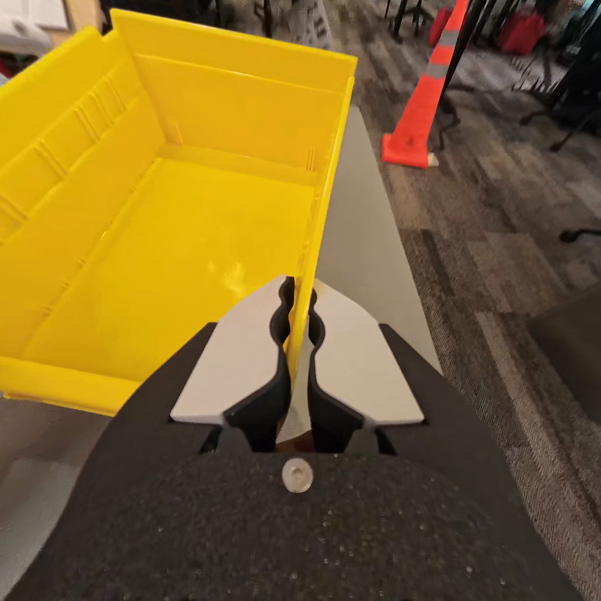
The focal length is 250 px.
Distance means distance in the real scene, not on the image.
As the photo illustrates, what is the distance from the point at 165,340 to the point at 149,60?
0.830 ft

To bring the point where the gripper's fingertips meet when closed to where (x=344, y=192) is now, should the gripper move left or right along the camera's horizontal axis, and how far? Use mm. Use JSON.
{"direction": "right", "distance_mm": 67}

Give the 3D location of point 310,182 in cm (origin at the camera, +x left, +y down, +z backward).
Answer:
(-1.1, -13.2, -28.2)

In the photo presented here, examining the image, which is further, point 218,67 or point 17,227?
point 218,67

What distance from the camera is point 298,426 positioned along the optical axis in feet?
0.69

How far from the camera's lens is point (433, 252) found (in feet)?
4.10

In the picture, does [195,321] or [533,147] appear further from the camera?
[533,147]

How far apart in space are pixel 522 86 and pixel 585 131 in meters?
0.85

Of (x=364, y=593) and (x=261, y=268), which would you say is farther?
(x=261, y=268)

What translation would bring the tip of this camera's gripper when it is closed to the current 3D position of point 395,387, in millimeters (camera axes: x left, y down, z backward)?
(-27, 35, 72)

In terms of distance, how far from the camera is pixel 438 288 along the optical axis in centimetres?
113.8

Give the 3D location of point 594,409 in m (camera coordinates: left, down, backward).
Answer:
(-1.019, 0.377, -0.875)

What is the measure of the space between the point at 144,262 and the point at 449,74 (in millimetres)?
2885

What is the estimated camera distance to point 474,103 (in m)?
2.23

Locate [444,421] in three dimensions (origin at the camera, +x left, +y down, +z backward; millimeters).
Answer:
(-36, 30, -63)

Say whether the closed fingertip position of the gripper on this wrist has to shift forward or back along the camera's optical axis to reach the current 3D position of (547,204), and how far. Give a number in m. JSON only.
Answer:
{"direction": "forward", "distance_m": 1.374}

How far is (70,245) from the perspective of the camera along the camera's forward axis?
202 millimetres

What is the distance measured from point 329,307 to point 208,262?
162 millimetres

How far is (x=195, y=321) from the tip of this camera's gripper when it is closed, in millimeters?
107

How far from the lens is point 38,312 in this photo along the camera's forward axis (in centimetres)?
18.2

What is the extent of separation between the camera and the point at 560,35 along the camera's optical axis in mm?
2987

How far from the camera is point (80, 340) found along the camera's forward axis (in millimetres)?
187

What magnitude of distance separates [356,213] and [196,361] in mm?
333

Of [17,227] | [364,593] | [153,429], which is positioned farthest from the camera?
[17,227]

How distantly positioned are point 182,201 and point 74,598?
277 millimetres

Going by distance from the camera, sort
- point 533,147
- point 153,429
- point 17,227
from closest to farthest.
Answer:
point 153,429 < point 17,227 < point 533,147

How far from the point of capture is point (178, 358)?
7.8 centimetres
